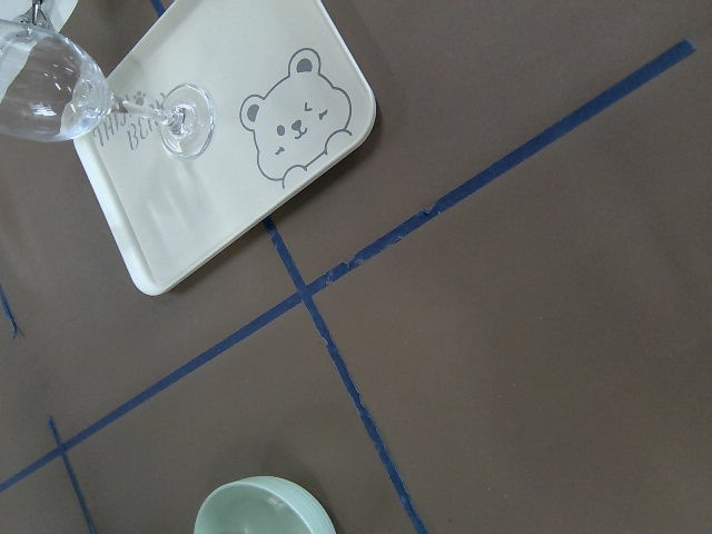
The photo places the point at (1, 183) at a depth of sixty-four centimetres.
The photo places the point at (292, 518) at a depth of forty-five centimetres.
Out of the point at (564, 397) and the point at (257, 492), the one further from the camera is the point at (257, 492).
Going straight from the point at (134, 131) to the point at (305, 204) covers twenty-two centimetres.
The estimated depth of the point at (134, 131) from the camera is fifty-three centimetres.
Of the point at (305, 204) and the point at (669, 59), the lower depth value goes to the point at (669, 59).
